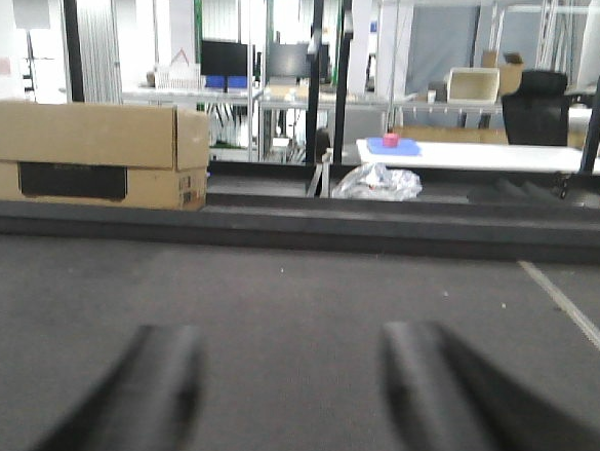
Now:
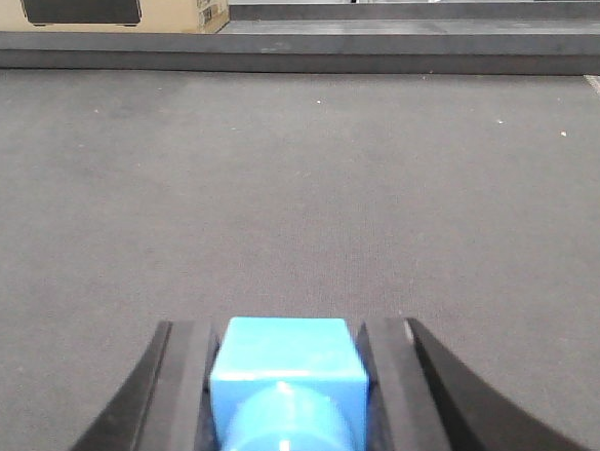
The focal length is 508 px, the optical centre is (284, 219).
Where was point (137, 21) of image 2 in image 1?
[123, 197]
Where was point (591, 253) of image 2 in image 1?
hidden
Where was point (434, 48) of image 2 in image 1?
[384, 231]
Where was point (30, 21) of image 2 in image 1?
[23, 193]
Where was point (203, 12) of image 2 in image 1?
[183, 195]
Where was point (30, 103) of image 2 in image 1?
[6, 262]
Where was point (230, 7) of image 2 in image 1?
[207, 194]
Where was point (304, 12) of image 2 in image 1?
[271, 201]
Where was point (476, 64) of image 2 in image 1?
[422, 246]
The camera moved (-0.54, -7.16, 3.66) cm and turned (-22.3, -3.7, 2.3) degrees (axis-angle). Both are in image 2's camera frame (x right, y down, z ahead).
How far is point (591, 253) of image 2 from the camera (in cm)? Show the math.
Same point in image 1: hidden, so can't triangulate
Depth by eye ≈ 59.1 cm
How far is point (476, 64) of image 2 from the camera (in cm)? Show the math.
Same point in image 1: (422, 246)
Lens distortion: small
Corrected for the turn = (422, 246) rotated by (22.3, 3.7, -2.3) degrees = (465, 33)
Disparity in y = 33 − 64 = -31 px
Pixels from centre = 33 − 219 = -186 px
Depth = (focal length × move down − pixels from centre × move ahead) / disparity = (508 × (-7.16) − (-186) × 3.66) / (-31) = (-3637.28 − (-680.76)) / (-31) = -2956.52 / (-31) = 95.4 cm
